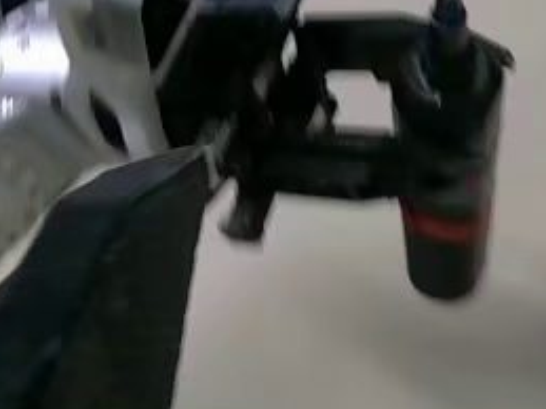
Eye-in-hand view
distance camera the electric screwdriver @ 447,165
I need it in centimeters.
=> 24.0
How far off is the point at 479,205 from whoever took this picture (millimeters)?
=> 262
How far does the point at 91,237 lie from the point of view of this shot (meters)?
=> 0.076
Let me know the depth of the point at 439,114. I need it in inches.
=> 9.0
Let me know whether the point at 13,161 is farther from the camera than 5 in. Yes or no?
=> yes
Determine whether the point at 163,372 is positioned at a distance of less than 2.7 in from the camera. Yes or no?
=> no
